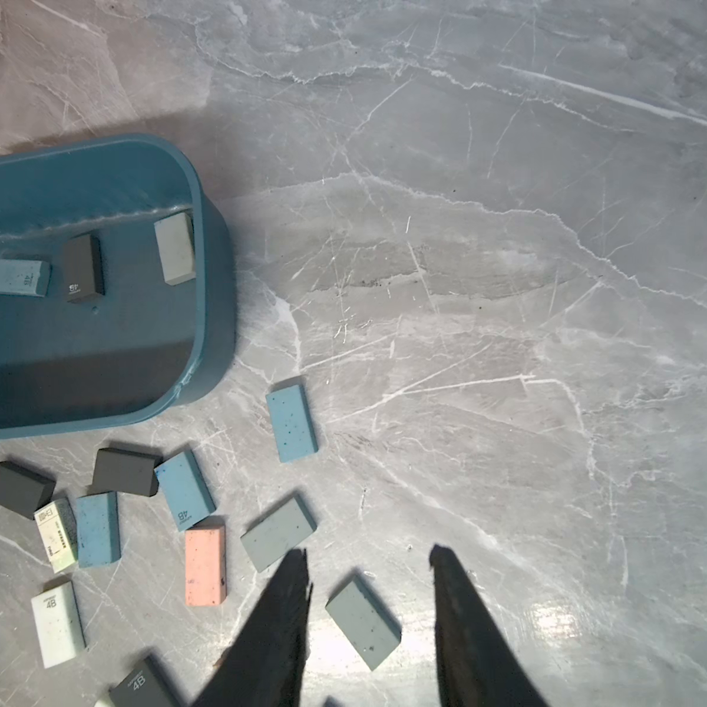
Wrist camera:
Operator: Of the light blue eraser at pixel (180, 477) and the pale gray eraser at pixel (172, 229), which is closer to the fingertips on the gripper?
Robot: light blue eraser
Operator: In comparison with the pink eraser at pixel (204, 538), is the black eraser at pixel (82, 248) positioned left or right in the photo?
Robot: left
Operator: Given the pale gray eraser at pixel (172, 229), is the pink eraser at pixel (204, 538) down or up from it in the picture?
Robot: down
